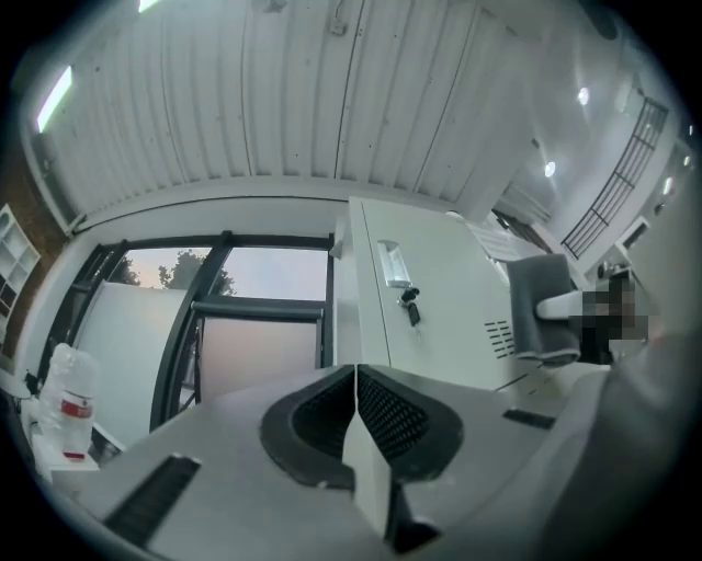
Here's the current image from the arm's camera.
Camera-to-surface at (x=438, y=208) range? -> 1.32m
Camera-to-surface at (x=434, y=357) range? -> 0.18m
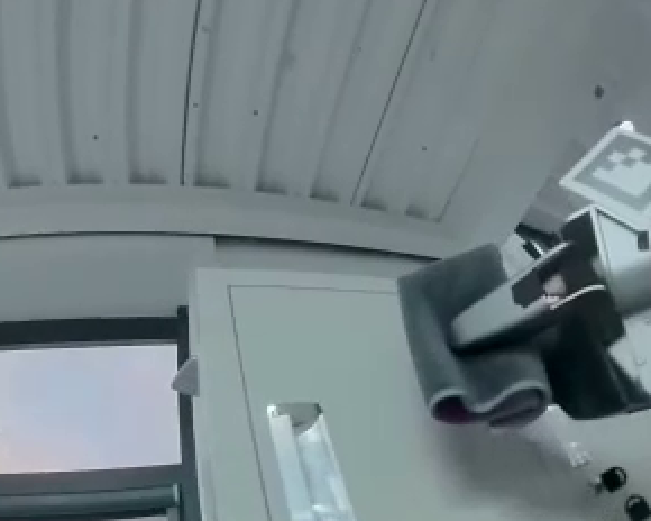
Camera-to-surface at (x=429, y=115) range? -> 1.45m
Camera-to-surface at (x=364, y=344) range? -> 0.32m
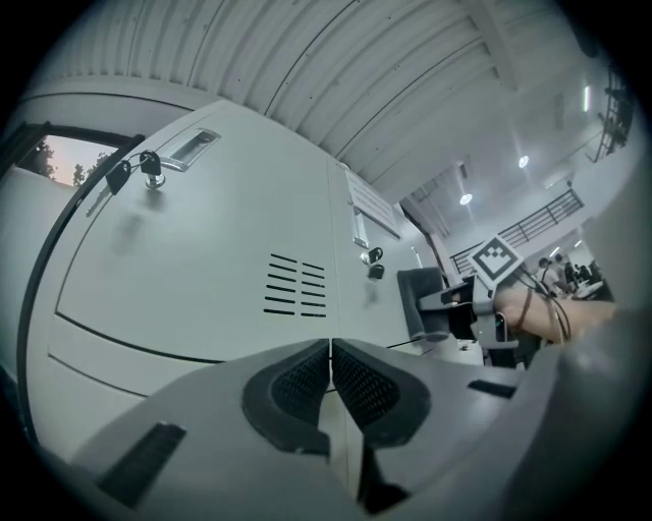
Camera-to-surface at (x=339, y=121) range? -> 1.01m
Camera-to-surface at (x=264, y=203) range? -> 0.17m
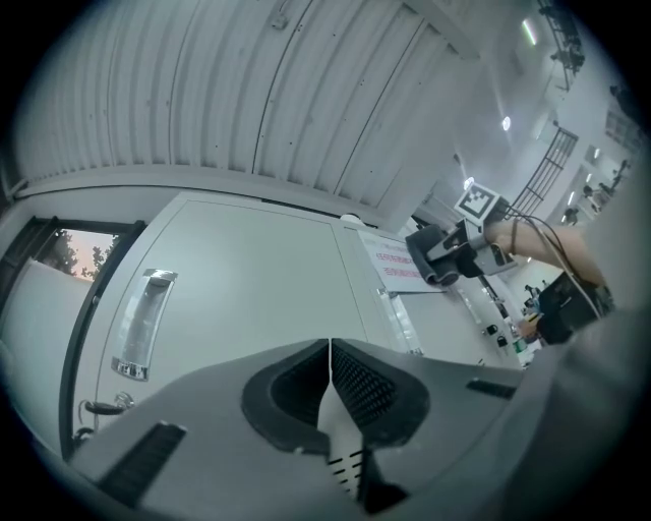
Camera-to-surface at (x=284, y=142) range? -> 0.97m
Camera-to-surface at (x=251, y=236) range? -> 0.20m
